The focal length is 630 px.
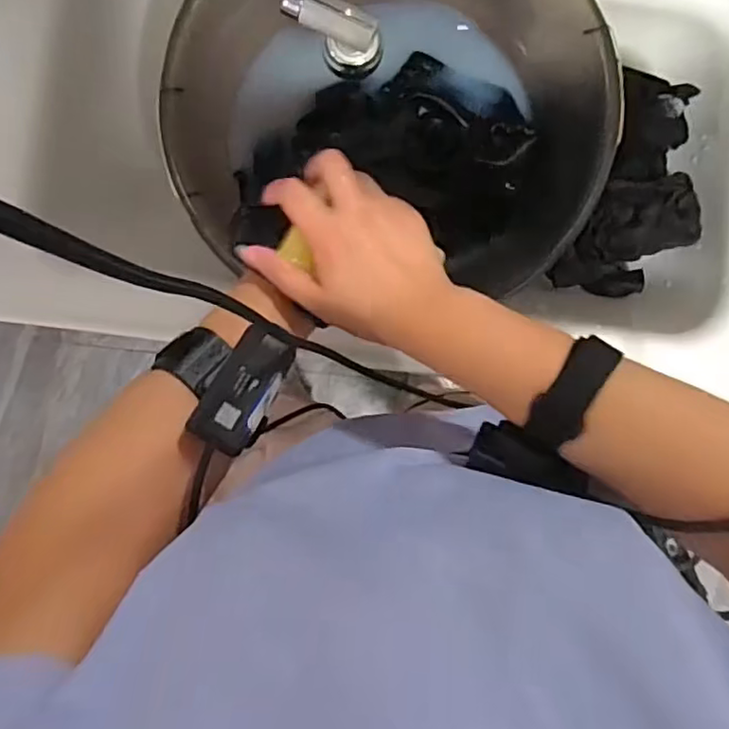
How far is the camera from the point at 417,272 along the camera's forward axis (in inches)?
14.72

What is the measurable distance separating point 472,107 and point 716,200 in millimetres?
252

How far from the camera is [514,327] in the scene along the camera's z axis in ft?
1.185

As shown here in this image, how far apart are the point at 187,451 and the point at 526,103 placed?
473mm

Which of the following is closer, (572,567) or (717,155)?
(572,567)

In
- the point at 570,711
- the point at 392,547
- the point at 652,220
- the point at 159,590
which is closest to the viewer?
the point at 570,711

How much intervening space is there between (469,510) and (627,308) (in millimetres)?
382

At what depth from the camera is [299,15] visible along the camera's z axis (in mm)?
412

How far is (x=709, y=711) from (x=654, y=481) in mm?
146

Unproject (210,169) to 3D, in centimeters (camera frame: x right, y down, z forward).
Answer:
(-14.3, -18.1, 55.9)

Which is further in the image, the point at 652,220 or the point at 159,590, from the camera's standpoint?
the point at 652,220

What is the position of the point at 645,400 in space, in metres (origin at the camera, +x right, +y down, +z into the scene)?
(0.153, 0.017, 0.352)

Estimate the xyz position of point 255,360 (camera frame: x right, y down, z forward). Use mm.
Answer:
(-59, -4, 344)

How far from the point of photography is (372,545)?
30.7 cm

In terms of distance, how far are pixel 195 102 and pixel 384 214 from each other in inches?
10.13

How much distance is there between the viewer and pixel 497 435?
387mm

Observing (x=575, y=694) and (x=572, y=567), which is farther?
(x=572, y=567)

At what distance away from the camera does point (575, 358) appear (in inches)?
13.86

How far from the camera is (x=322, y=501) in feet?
1.114

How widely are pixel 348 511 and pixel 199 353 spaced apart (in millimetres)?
127

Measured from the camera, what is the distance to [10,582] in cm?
28.0

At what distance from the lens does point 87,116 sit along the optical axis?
607mm

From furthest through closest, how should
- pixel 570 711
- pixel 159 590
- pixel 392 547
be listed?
1. pixel 392 547
2. pixel 159 590
3. pixel 570 711
